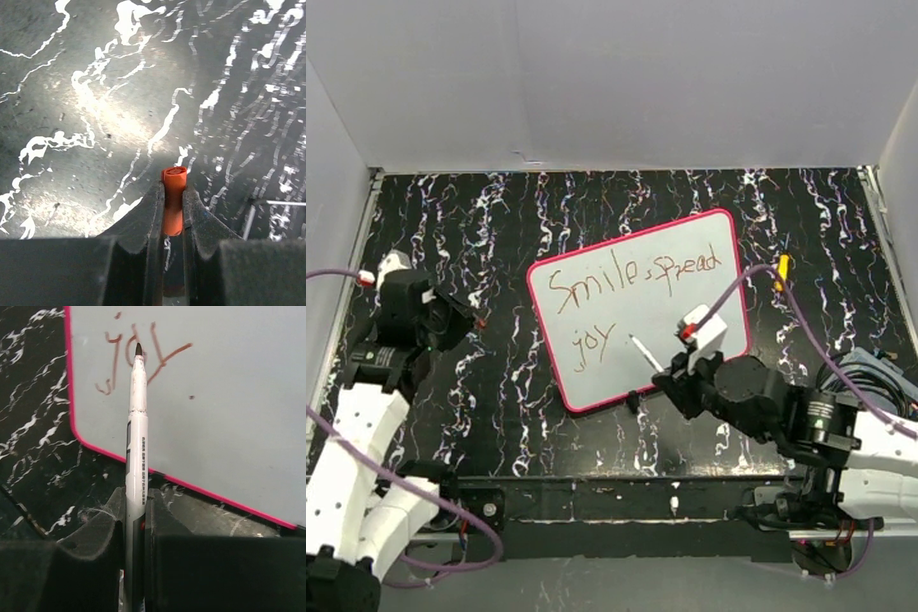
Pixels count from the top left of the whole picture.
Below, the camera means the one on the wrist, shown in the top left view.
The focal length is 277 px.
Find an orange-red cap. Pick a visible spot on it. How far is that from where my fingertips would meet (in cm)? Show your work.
Where the fingertips would meet: pixel (173, 188), depth: about 14.9 cm
Orange-red cap: pixel (173, 197), depth: about 13.2 cm
Ahead = object depth - fingertip depth = 13.2 - 14.9 = -1.7 cm
Right of the fingertips: about 0.0 cm
Down from the fingertips: about 0.3 cm
Total distance = sqrt(ahead^2 + right^2 + down^2) = sqrt((-1.7)^2 + 0.0^2 + 0.3^2) = 1.7 cm
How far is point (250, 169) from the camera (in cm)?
37.4
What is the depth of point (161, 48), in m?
0.283
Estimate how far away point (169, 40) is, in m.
0.286
